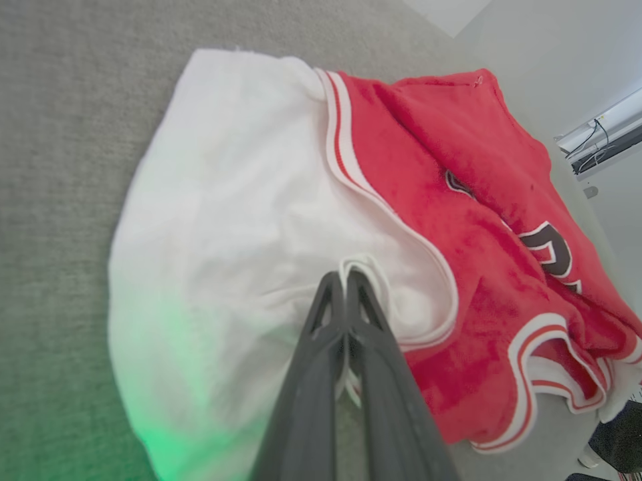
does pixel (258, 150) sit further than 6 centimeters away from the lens yes
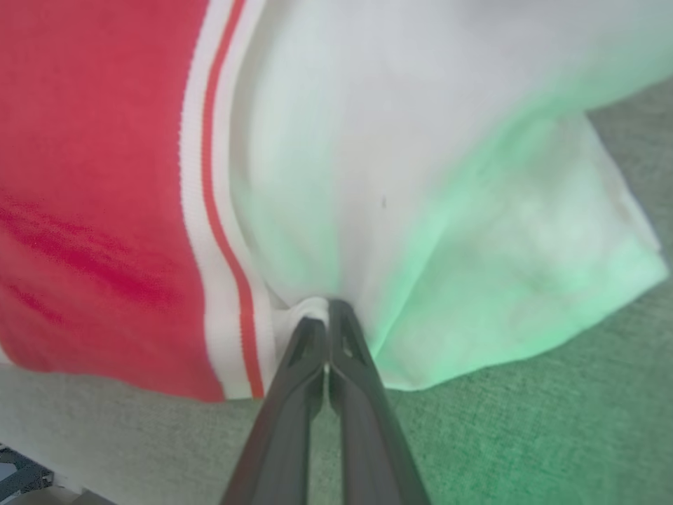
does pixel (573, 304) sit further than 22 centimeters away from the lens no
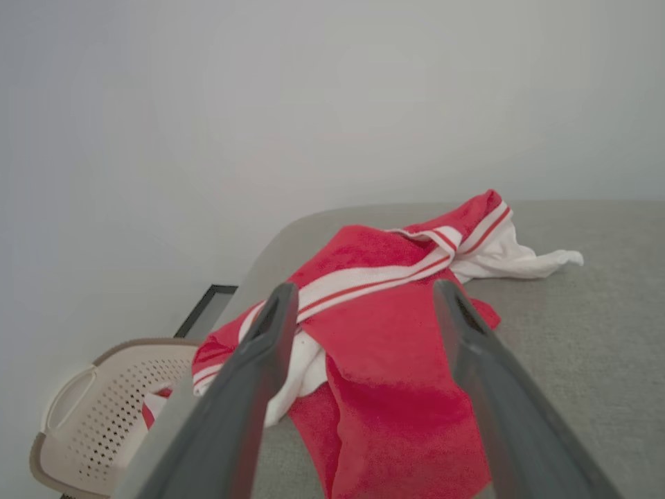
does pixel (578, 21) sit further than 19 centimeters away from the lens yes
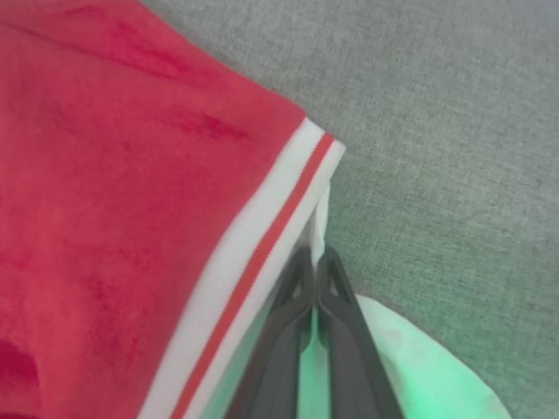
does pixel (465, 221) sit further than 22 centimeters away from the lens no
